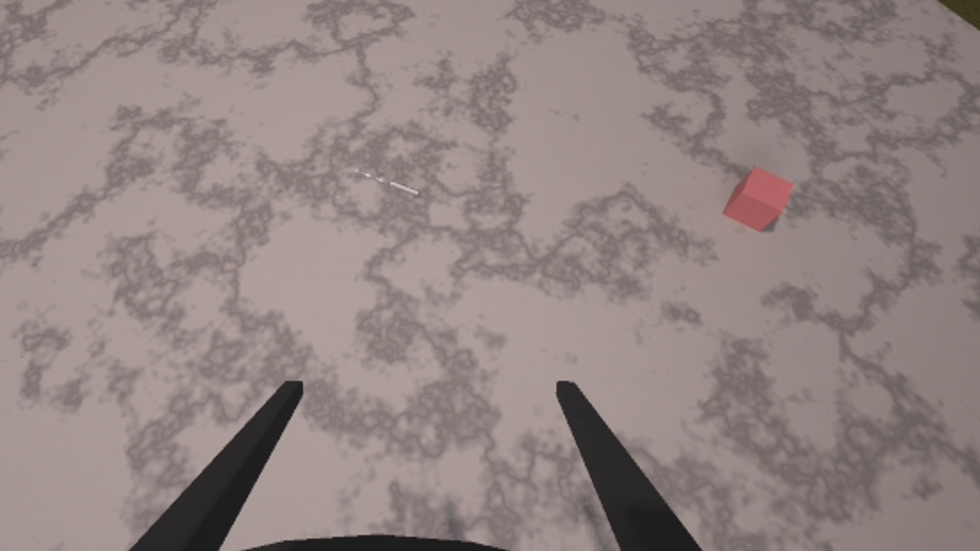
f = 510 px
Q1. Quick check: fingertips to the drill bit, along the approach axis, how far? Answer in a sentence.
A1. The gripper's remaining advance to be level with the drill bit is 0.285 m.

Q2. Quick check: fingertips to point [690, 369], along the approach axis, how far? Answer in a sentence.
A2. The gripper's remaining advance to be level with point [690, 369] is 0.196 m.

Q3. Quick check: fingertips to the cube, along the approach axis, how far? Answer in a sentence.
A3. The gripper's remaining advance to be level with the cube is 0.248 m.

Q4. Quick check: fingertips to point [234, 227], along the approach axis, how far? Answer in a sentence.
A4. The gripper's remaining advance to be level with point [234, 227] is 0.263 m.

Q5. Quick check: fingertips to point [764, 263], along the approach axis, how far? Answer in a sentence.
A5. The gripper's remaining advance to be level with point [764, 263] is 0.248 m.

